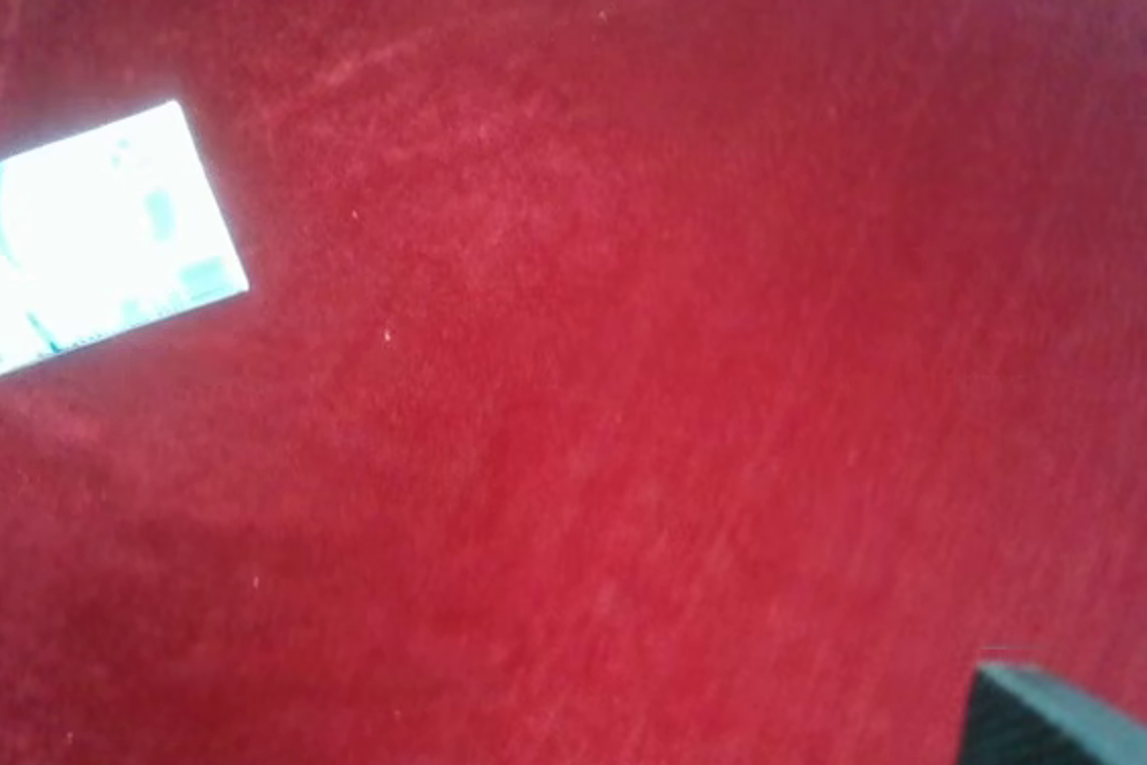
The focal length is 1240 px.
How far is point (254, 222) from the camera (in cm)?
51.4
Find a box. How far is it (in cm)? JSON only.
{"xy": [70, 238], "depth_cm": 45.9}
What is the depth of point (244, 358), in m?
0.48
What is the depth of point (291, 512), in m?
0.45
